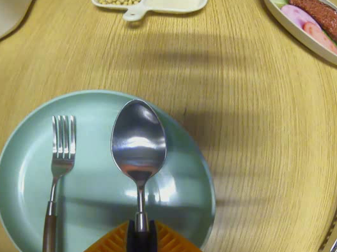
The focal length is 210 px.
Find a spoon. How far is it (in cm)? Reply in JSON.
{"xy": [139, 146], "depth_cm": 15.2}
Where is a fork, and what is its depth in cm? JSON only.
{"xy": [57, 175], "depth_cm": 18.3}
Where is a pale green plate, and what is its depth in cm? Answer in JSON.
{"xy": [21, 182], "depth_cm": 18.7}
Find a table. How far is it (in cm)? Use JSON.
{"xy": [272, 144], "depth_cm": 17.6}
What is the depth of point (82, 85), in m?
0.217
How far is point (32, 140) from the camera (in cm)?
18.6
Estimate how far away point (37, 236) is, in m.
0.174
